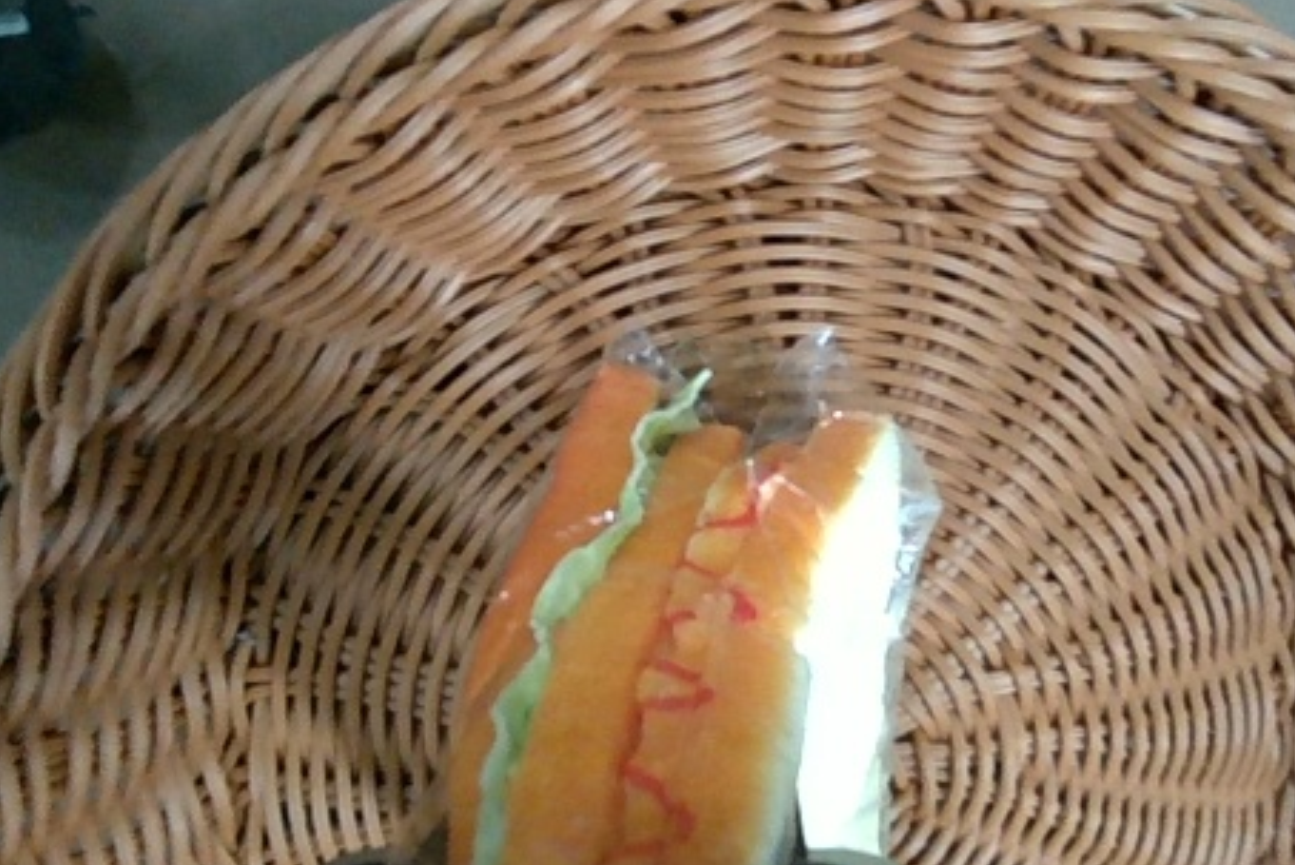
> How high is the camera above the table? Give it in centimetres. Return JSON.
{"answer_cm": 22}
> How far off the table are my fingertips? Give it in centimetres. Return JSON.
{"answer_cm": 7}
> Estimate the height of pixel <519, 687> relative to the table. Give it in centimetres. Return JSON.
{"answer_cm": 10}
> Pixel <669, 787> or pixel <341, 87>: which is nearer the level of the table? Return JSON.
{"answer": "pixel <341, 87>"}
